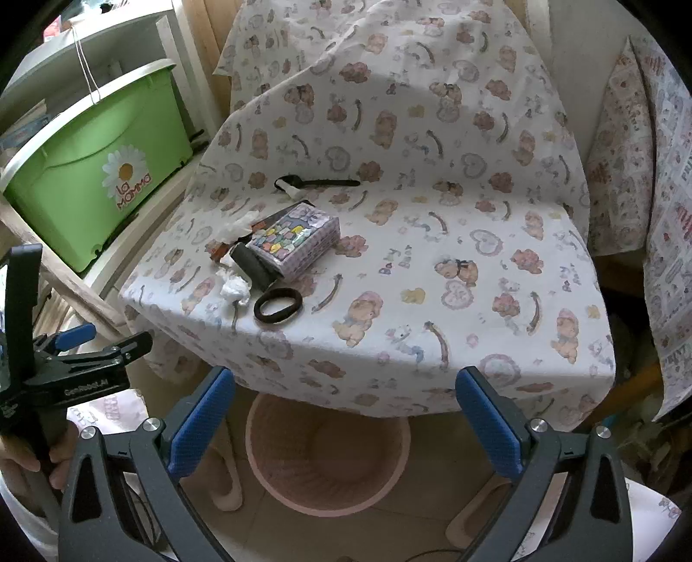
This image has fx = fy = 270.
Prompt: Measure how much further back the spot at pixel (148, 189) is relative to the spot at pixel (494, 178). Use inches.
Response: 5.7 in.

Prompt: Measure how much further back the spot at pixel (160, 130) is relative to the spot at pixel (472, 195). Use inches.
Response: 4.5 in.

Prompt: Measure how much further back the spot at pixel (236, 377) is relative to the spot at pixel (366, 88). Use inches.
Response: 4.8 in.

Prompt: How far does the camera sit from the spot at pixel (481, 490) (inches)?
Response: 14.8 in.

